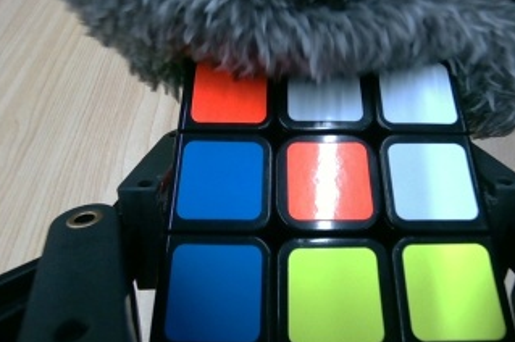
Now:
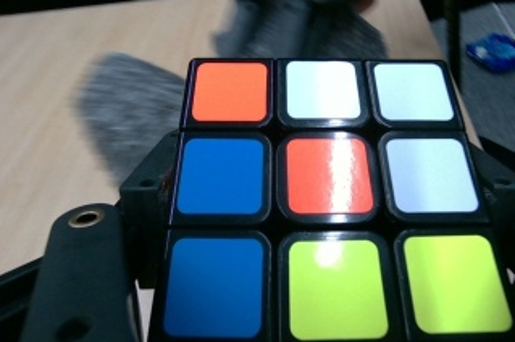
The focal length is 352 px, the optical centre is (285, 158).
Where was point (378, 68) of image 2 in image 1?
moved
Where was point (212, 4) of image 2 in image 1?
out of view
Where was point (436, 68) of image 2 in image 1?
moved
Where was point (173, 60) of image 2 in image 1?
out of view
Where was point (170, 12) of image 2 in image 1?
out of view
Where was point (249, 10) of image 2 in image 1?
out of view
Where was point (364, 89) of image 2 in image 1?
moved
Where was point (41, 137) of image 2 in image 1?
[36, 70]
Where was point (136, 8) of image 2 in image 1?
out of view
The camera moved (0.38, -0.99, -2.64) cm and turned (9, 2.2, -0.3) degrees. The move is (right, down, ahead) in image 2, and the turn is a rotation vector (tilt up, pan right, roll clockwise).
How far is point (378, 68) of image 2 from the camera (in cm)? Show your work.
Match in image 1: it moved, so can't triangulate
Estimated depth ≈ 8.9 cm
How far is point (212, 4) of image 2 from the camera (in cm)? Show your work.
Match in image 1: out of view, so can't triangulate
Estimated depth ≈ 43.2 cm
